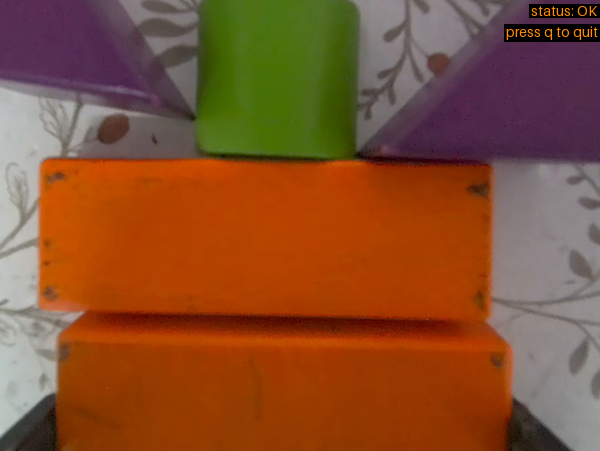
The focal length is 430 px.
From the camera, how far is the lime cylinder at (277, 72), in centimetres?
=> That's 8.2 cm.
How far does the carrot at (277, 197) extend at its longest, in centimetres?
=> I'd put the carrot at (277, 197) at 8.8 cm.
